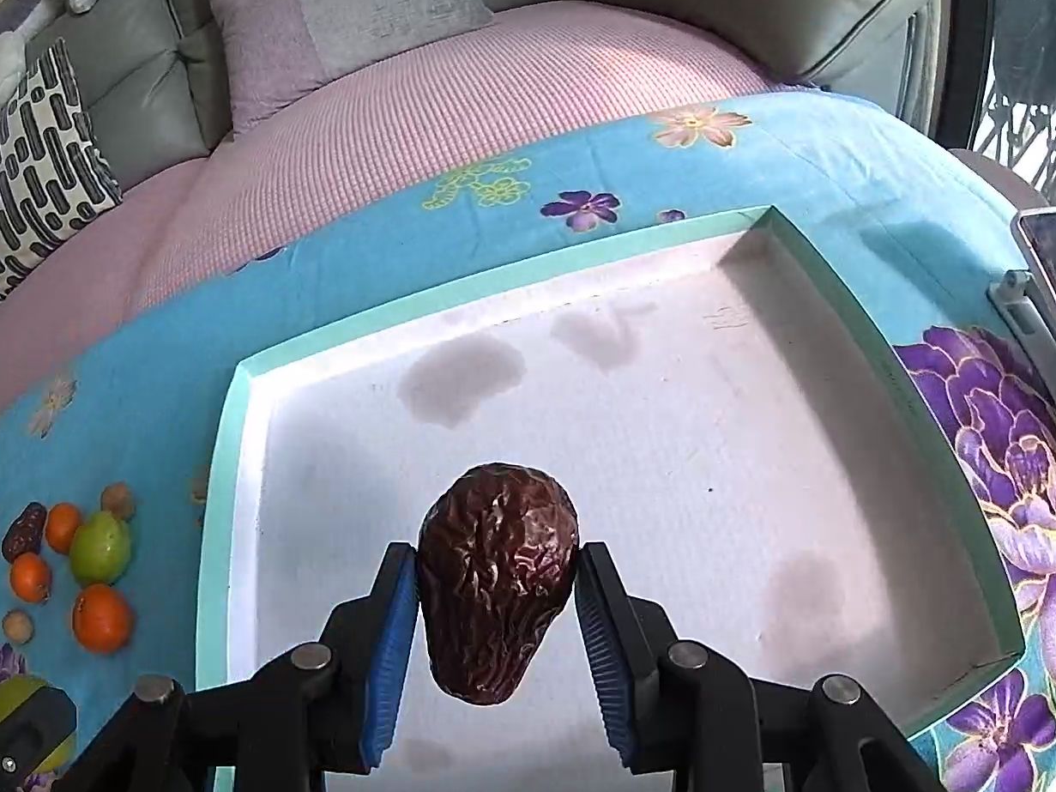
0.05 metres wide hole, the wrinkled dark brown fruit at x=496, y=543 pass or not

Yes

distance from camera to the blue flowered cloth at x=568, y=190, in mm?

Around 316 millimetres

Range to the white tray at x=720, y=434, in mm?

Around 199 millimetres

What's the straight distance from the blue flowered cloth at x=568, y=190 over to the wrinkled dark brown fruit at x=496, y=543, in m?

Around 0.278 metres

